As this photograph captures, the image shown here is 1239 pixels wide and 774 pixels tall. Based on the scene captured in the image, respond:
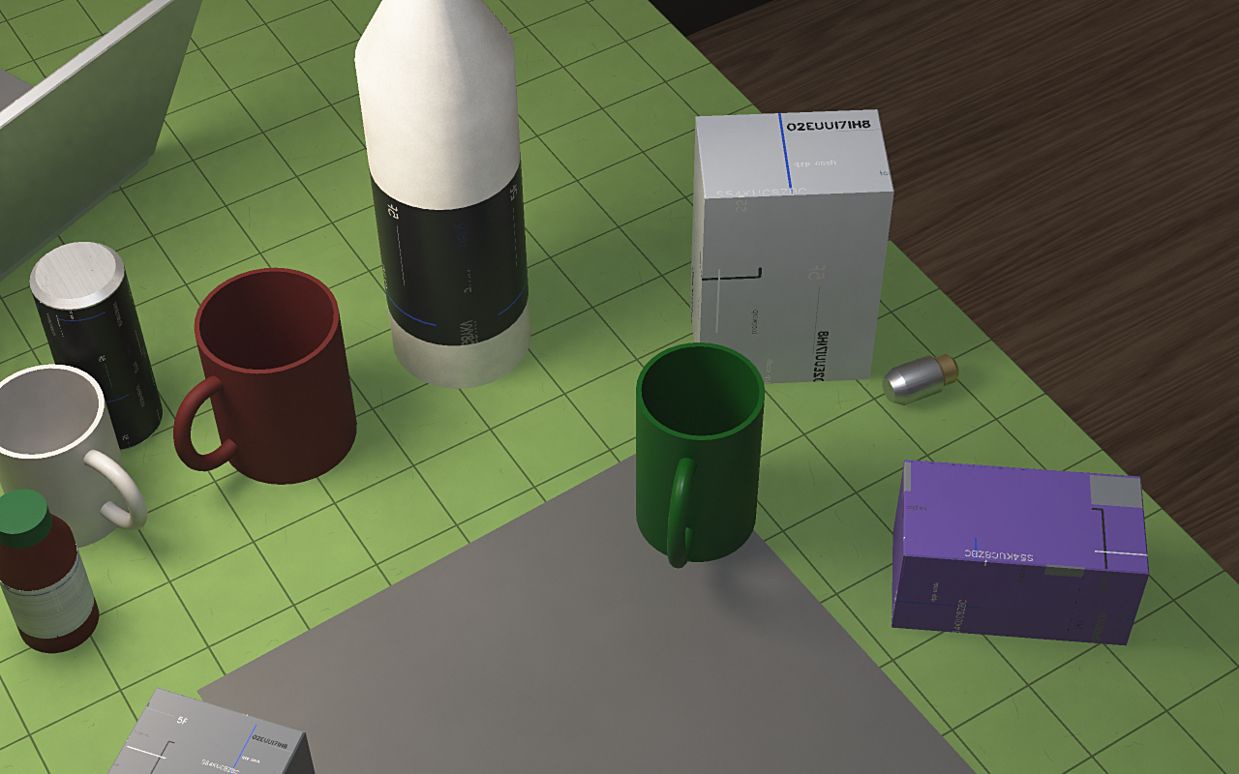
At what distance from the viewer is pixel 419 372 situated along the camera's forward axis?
128.1 centimetres

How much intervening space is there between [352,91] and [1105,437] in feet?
3.73

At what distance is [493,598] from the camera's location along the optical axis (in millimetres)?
1177

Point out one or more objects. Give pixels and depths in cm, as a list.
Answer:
- mug (75, 469): 115.7 cm

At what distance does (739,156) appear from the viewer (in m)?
1.18

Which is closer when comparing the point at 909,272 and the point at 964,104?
the point at 909,272

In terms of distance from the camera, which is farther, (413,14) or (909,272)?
(909,272)

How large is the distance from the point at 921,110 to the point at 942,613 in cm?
159.3

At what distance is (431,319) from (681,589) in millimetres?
223

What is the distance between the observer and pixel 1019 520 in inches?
44.29

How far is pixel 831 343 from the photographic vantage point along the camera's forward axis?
4.124 ft

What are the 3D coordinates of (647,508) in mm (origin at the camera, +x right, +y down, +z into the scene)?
(16, 70, 1180)

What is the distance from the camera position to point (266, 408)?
3.871 feet

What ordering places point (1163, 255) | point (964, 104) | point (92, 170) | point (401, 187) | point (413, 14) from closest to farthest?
point (413, 14), point (401, 187), point (92, 170), point (1163, 255), point (964, 104)

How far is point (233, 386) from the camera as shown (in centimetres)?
117.1

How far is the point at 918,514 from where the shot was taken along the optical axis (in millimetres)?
1128

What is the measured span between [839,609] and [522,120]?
459 millimetres

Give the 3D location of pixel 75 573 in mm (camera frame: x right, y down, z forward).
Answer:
(-297, 102, 1124)
